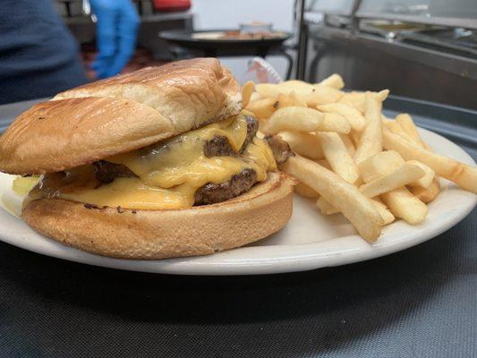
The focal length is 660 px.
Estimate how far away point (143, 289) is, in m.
0.279
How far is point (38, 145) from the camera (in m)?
0.271
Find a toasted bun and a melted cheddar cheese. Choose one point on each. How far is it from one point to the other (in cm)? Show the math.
Toasted bun: pixel (167, 223), depth ≈ 26.6 cm
Melted cheddar cheese: pixel (166, 170), depth ≈ 28.0 cm
Gap across the image ≈ 2.2 cm
Depth gap = 28.0 − 26.6 = 1.4 cm
Distance = √(gap across the image² + depth gap²) = √(2.2² + 1.4²) = 2.6 cm
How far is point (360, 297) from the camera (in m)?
0.274
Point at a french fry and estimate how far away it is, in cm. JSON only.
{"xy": [338, 195], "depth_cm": 29.8}
